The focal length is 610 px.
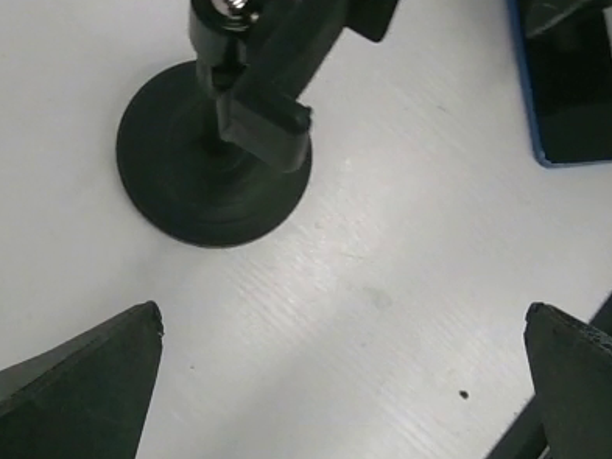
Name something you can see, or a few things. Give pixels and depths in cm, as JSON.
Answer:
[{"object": "phone stand", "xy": [217, 161], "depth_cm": 35.2}]

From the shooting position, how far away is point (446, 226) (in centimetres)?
38.5

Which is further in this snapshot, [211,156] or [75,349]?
[211,156]

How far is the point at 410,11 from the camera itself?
406 millimetres

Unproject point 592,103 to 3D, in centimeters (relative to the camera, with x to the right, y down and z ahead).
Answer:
(19.8, -8.7, 41.0)

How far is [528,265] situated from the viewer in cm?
38.9

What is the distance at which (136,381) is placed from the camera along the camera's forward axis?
0.135 m

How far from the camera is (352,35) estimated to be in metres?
0.396

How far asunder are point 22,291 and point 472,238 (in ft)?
0.872

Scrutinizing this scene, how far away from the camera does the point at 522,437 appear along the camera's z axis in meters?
0.371

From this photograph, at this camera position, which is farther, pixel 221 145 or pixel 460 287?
pixel 460 287

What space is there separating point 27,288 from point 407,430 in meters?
0.230

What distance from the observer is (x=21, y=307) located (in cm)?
33.9

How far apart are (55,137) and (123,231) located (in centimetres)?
6.6

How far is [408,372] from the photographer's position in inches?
14.38

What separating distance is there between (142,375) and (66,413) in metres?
0.036

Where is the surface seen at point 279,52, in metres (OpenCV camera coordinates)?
(-0.008, -0.052, 0.182)
